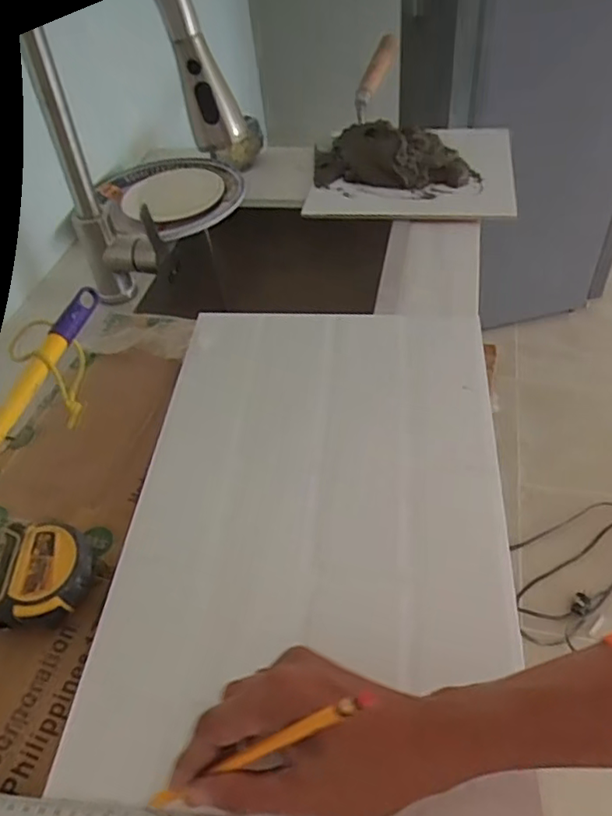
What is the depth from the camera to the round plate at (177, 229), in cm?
91.6
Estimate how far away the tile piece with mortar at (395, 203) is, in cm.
93.8
